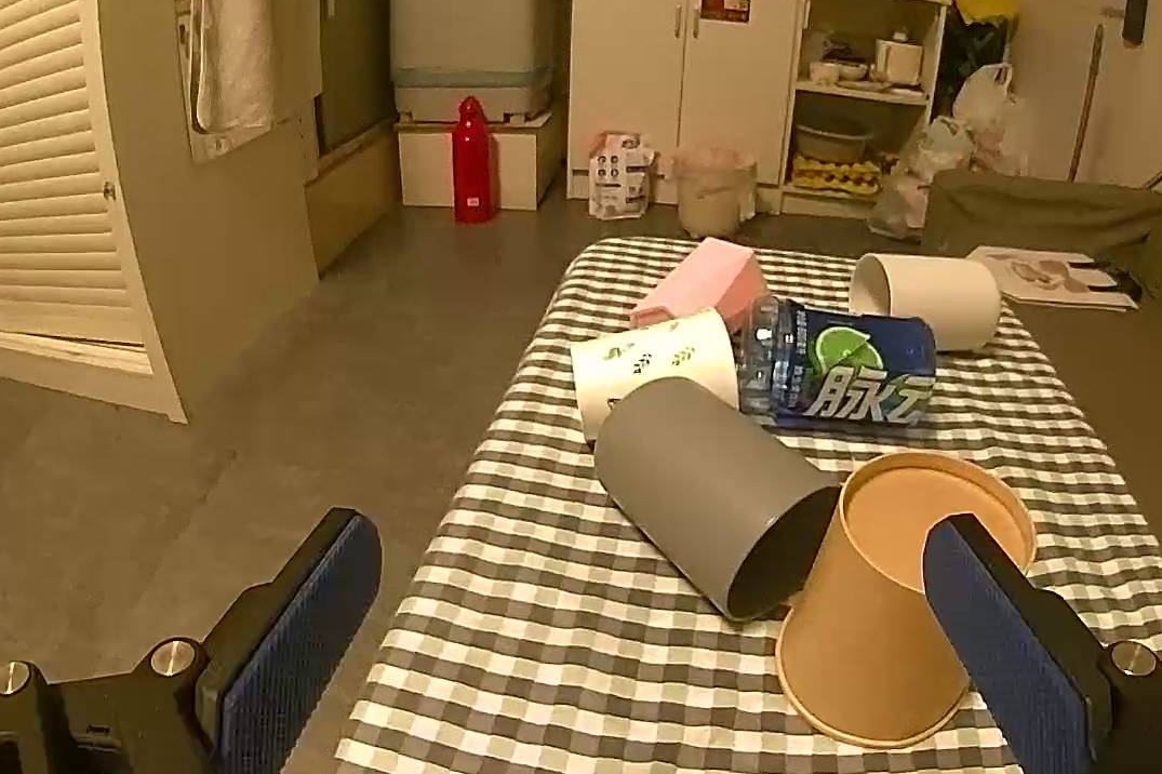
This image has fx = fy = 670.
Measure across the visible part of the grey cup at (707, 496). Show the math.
Real size ≈ 6.9 cm
Endpoints: (666, 559), (757, 424)
Size in pixels = √((757 − 666)² + (559 − 424)²) = 163 px
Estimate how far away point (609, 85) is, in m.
2.008
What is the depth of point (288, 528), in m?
0.899
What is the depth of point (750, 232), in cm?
202.2
